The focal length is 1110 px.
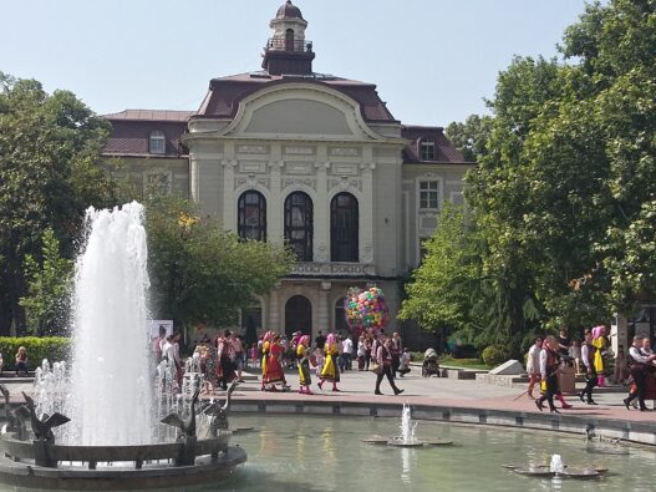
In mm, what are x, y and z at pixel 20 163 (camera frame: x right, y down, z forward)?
(-12039, -3222, 42886)

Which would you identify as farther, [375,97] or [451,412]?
[375,97]

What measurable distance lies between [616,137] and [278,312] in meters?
34.0

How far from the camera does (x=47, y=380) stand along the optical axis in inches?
754

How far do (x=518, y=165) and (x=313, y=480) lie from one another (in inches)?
809

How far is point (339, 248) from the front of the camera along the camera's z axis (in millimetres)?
62212

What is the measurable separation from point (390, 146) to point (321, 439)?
145ft

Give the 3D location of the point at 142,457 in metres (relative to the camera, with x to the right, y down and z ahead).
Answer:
(-2.10, 2.39, 12.46)

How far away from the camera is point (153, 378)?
85.2ft

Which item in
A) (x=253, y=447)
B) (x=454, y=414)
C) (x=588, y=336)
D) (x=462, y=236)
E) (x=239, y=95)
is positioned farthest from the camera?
(x=239, y=95)

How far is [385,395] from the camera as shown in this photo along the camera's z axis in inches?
1053

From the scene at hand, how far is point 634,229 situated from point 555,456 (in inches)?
561

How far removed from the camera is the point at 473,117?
2656 inches

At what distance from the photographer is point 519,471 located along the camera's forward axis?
47.2 feet

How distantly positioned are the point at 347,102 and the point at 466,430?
135ft

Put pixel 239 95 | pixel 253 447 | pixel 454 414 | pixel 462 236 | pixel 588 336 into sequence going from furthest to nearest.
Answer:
pixel 239 95, pixel 462 236, pixel 588 336, pixel 454 414, pixel 253 447

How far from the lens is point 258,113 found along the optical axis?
59414mm

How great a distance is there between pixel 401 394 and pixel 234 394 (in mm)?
4063

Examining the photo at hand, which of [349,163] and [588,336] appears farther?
[349,163]

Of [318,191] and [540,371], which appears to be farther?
[318,191]

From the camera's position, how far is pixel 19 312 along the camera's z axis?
47009 mm

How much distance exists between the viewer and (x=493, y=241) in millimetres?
33765

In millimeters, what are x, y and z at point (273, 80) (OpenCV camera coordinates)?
(-2974, -8985, 60180)
